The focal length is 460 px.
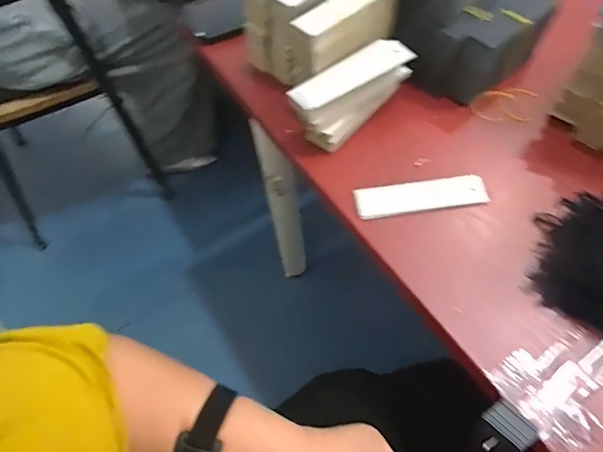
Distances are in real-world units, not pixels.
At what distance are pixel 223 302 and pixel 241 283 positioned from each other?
0.08 meters

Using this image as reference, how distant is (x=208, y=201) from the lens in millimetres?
1430

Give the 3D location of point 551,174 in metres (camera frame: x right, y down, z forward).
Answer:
(0.263, -0.055, 0.484)

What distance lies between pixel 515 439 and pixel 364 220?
218mm

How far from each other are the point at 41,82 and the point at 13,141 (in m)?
0.70

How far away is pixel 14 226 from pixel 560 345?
152.1 cm

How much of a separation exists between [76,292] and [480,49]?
1.25 m

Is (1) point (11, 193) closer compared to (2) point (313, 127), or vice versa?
(2) point (313, 127)

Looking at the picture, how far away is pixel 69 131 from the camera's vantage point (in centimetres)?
169.1

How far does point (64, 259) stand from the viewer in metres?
1.36

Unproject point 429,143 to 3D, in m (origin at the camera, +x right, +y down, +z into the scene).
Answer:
(0.140, -0.090, 0.502)

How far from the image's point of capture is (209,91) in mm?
1273

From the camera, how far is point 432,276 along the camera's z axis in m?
0.43

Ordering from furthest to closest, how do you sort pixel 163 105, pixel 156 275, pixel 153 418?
pixel 156 275, pixel 163 105, pixel 153 418

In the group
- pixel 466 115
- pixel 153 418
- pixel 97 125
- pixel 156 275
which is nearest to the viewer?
pixel 153 418

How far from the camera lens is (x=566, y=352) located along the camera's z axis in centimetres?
37.6

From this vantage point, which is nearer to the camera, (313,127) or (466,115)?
(313,127)

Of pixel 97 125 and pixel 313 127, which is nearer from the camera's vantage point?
pixel 313 127

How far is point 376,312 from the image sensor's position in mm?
1357

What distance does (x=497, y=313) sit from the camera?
41.2 centimetres

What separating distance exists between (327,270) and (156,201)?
561mm

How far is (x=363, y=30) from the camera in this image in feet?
1.59

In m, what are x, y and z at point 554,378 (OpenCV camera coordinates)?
(0.202, 0.122, 0.367)
